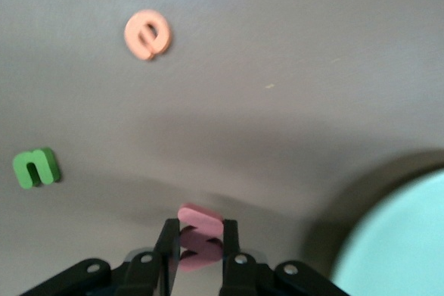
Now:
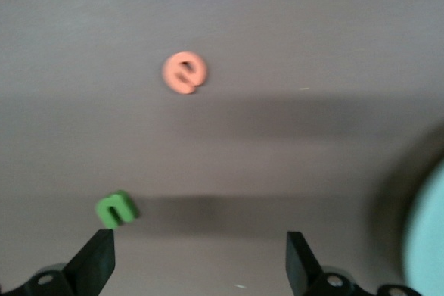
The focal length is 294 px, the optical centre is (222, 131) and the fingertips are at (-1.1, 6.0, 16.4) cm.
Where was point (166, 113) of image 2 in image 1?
[117, 74]
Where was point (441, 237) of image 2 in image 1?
[368, 276]
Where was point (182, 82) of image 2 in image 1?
[142, 44]
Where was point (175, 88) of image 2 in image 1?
[133, 49]
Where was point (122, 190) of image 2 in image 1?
[48, 147]
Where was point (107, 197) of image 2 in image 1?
[30, 152]
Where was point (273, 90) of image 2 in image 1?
[236, 80]
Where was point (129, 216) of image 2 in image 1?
[49, 179]
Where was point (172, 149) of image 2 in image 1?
[114, 115]
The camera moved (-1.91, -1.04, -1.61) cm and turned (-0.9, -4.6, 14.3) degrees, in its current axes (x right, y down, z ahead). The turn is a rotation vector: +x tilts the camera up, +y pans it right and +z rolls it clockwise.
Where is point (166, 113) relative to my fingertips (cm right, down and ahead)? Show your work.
In image 1: (117, 74)
Lens distortion: small
With the camera's turn undone = (117, 74) rotated by (0.9, 4.6, -14.3) degrees = (131, 95)
Shift in x = 131 − 166 = -35 px
Pixels from centre = 131 − 222 = -91 px
Depth = (focal length × move right − pixels from centre × move ahead) / shift = (294 × (-1.91) − (-91) × (-1.61)) / (-35) = (-561.54 − 146.51) / (-35) = -708.05 / (-35) = 20.2 cm
Right of the camera = (x − centre x) × depth / focal length = (166 − 222) × 20.2 / 294 = -3.8 cm
Down from the camera = (y − centre y) × depth / focal length = (113 − 131) × 20.2 / 294 = -1.2 cm
Offset = (right, down, depth) − fingertips = (-3.8, -1.2, 20.2) − (-1.1, 6.0, 16.4) = (-2.7, -7.2, 3.8) cm
Is that point where the fingertips would close? no
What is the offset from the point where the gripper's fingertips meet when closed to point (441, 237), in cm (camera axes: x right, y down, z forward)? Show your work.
In image 1: (368, 276)
Lens distortion: small
With the camera's turn undone = (368, 276) rotated by (0.9, 4.6, -14.3) degrees = (430, 232)
Shift in x = 430 − 441 = -11 px
Pixels from centre = 430 − 222 = 208 px
Depth = (focal length × move right − pixels from centre × move ahead) / shift = (294 × (-1.91) − 208 × (-1.61)) / (-11) = (-561.54 − (-334.88)) / (-11) = -226.66 / (-11) = 20.6 cm
Right of the camera ≈ 15.6 cm
Down from the camera ≈ 7.5 cm
Offset = (right, down, depth) − fingertips = (15.6, 7.5, 20.6) − (-1.1, 6.0, 16.4) = (16.7, 1.5, 4.2) cm
Is that point where the fingertips would close? no
